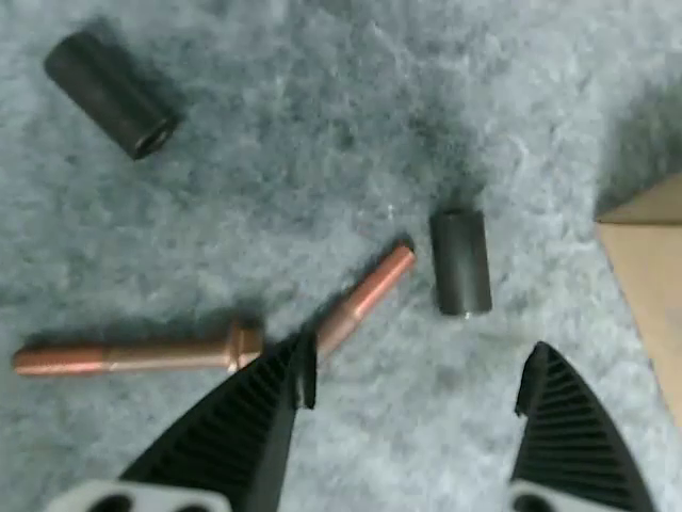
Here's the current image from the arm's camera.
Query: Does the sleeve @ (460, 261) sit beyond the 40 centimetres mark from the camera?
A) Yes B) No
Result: B
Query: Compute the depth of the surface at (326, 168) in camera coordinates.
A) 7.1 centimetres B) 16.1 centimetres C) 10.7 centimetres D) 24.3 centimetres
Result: B
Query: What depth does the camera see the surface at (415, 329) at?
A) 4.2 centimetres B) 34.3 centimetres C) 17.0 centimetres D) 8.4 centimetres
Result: C
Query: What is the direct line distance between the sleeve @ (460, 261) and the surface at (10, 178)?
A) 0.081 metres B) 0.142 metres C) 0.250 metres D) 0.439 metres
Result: B
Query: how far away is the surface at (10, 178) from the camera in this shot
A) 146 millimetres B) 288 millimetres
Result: A
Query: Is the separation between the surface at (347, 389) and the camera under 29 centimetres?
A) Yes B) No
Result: A
